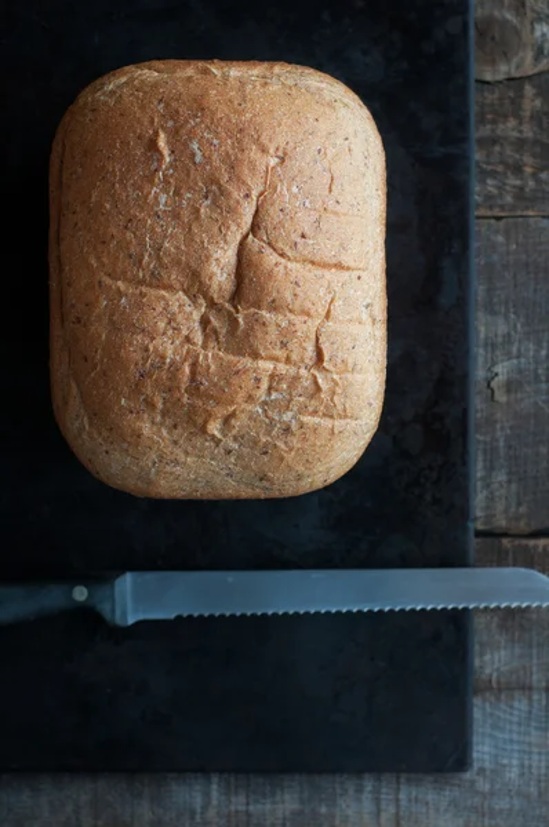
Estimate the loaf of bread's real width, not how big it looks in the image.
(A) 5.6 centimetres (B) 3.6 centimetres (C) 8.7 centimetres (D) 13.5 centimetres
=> D
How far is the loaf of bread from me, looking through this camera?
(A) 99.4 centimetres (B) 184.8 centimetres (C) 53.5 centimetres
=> C
